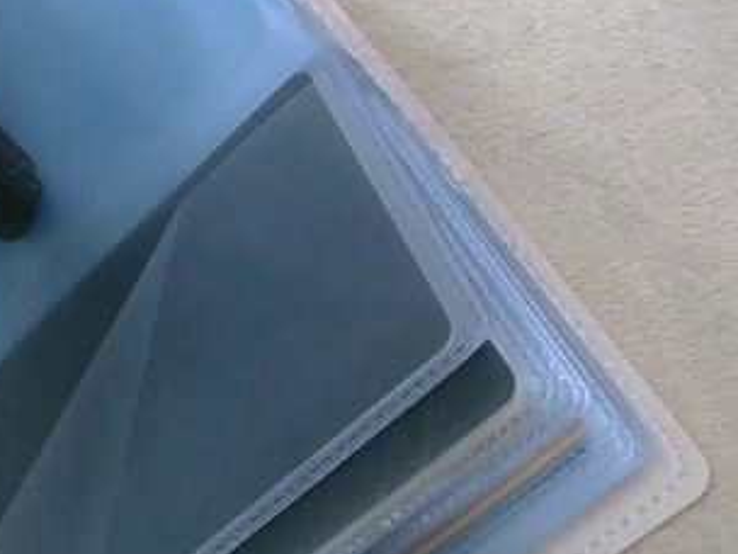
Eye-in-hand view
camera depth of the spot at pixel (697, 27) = 15.3 cm
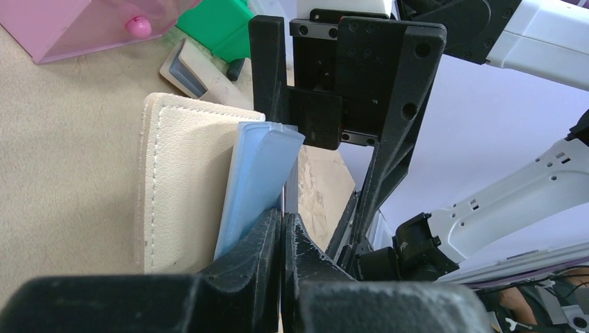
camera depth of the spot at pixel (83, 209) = 19.2 cm
